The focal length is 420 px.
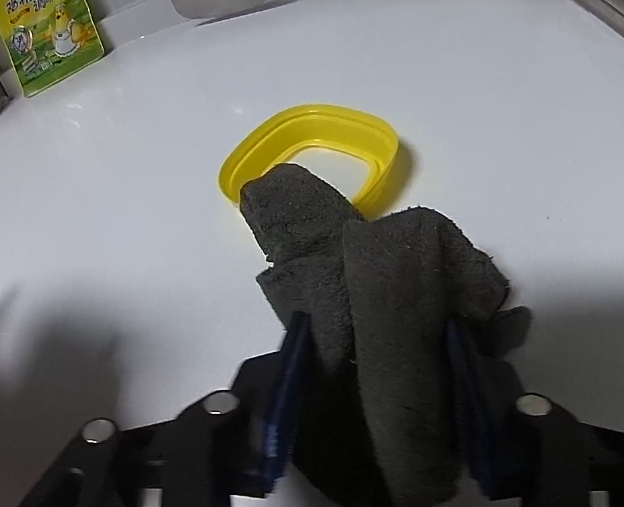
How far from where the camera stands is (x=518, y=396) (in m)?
0.076

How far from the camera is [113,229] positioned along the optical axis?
0.206 meters

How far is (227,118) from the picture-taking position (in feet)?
0.802

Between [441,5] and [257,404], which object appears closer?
[257,404]

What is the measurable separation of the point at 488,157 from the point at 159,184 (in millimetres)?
174

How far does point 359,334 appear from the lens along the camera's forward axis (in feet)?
0.348

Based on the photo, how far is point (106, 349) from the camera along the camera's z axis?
6.36 inches

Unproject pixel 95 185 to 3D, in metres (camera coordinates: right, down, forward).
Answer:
(-0.139, -0.041, 0.236)

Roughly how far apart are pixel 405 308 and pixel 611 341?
0.275ft

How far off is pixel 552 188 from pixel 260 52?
0.783 feet

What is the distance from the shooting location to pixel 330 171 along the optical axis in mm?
194

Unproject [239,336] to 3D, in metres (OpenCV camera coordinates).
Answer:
(-0.027, 0.031, 0.152)

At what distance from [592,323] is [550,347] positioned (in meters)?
0.020

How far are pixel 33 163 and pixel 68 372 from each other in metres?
0.214

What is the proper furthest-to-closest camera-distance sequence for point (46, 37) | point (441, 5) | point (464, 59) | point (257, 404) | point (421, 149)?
point (46, 37) > point (441, 5) > point (464, 59) > point (421, 149) > point (257, 404)

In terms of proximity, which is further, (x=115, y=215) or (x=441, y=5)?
(x=441, y=5)

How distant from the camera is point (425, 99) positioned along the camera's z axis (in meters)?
0.216

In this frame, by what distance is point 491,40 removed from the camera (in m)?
0.247

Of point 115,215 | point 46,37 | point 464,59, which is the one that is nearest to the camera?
point 115,215

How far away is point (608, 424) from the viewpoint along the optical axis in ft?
0.329

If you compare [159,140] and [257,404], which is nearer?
[257,404]

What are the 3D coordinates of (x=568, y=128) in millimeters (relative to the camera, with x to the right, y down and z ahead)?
(134, -66, 181)

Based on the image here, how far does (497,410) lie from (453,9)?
0.330 metres
